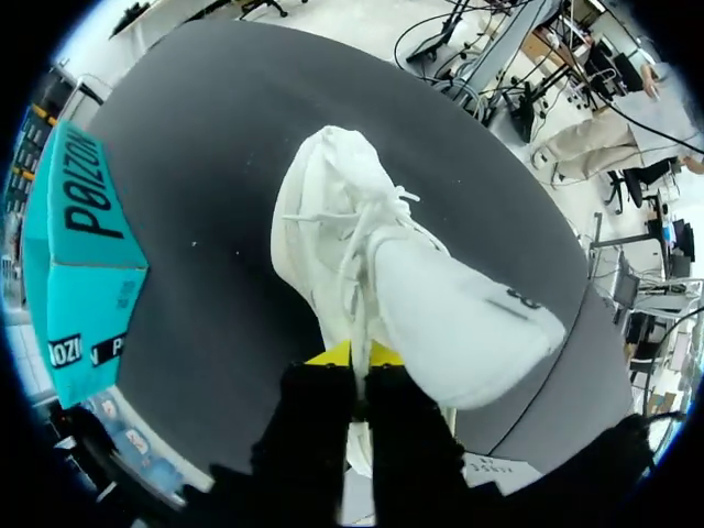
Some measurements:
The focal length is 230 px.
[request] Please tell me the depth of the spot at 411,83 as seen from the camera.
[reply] approx. 246 mm
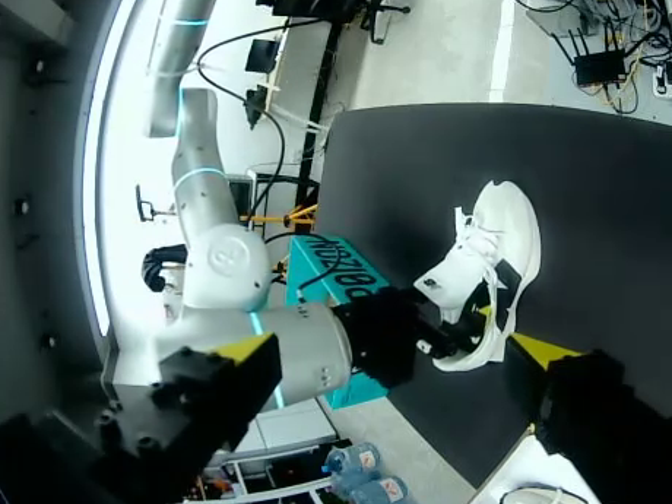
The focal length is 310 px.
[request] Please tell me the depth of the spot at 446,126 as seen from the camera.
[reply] approx. 535 mm
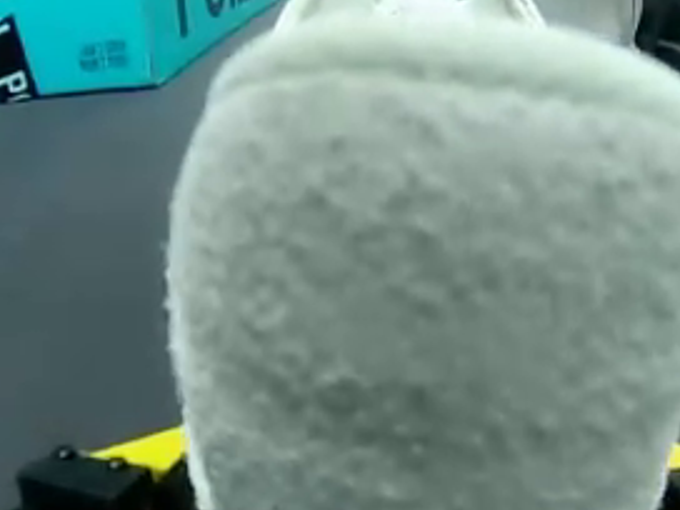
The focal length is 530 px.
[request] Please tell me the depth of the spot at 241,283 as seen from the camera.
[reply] approx. 47 mm
